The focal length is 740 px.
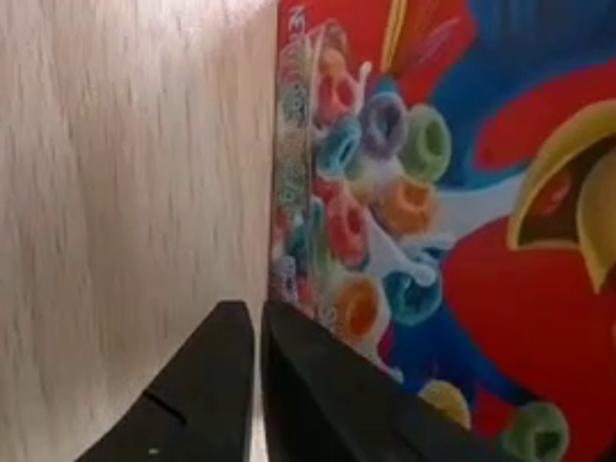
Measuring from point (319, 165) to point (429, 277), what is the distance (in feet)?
0.085

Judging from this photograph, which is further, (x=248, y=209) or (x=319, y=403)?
(x=248, y=209)

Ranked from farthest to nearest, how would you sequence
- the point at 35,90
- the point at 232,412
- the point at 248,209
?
the point at 248,209 > the point at 35,90 > the point at 232,412

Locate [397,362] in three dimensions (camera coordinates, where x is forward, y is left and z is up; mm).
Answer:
(105, -12, -18)

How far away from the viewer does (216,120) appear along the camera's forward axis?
0.380 ft

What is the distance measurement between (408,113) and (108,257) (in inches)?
1.82

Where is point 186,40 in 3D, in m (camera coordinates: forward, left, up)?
(0.111, 0.018, 0.029)

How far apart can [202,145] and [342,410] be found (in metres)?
0.054

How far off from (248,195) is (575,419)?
57 millimetres

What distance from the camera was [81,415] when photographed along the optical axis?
10.0 cm

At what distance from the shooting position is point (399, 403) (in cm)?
7.6

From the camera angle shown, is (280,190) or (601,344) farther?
(280,190)

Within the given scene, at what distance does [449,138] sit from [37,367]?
2.44 inches

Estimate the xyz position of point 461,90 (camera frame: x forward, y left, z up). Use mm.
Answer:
(101, -20, 18)

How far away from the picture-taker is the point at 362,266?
110 mm

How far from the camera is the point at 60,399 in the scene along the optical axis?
9.7 cm

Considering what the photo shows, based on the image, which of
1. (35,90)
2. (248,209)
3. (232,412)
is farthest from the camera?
(248,209)

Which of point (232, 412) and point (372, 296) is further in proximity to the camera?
point (372, 296)

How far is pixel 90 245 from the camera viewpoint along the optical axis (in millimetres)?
100

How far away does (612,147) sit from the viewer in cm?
8.8

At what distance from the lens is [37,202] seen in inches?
3.70

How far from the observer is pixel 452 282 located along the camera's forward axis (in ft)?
0.329

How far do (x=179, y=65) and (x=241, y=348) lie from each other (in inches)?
1.81
